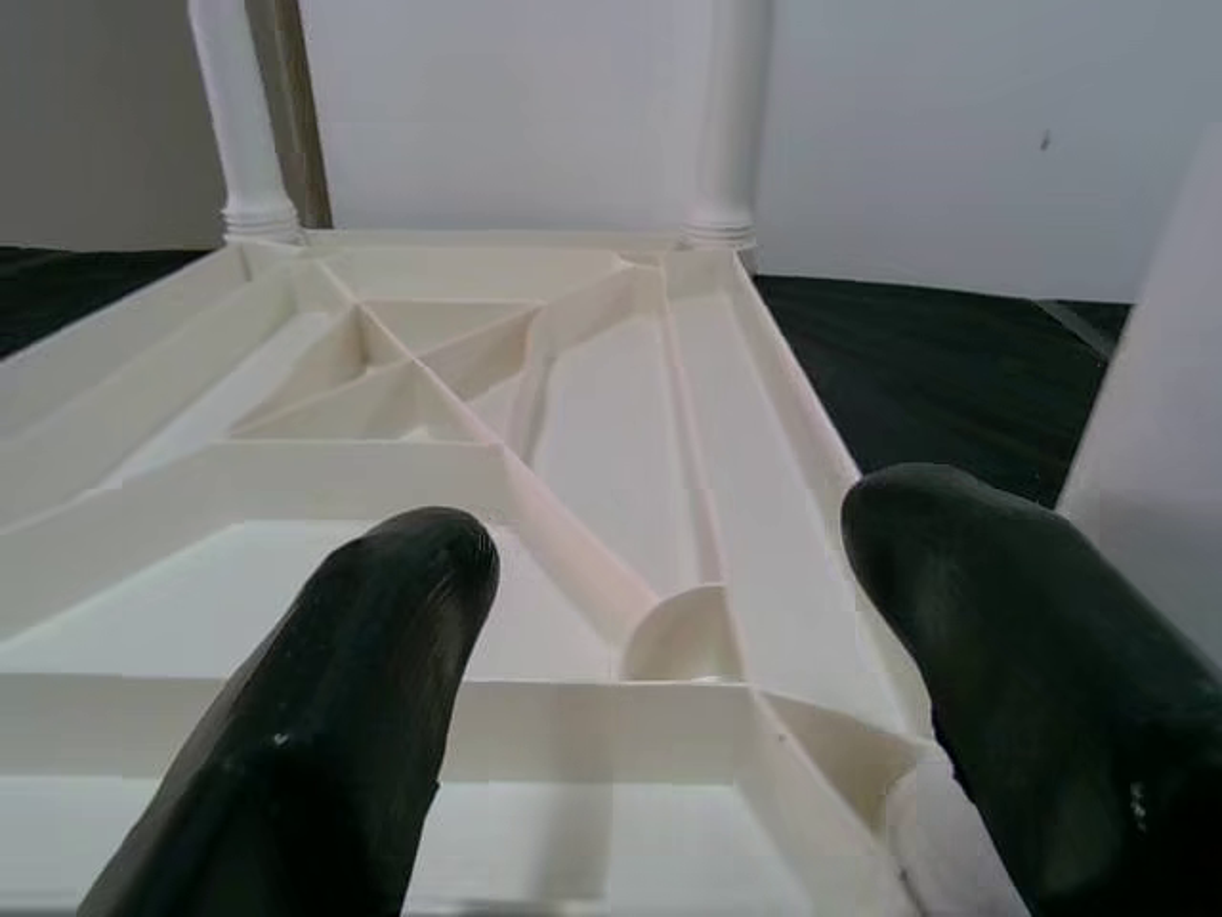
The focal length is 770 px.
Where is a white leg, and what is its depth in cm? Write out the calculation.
Pixel: (718, 220)
Opposite edges: (703, 127), (760, 131)
Size in pixels = √((760 − 703)² + (131 − 127)²) = 57 px
Actual size ≈ 4.0 cm
Depth = focal length × actual size ÷ size in pixels = 770 × 4.0 ÷ 57 = 54.0 cm
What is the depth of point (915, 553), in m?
0.084
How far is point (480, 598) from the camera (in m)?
0.097
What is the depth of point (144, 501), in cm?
24.6
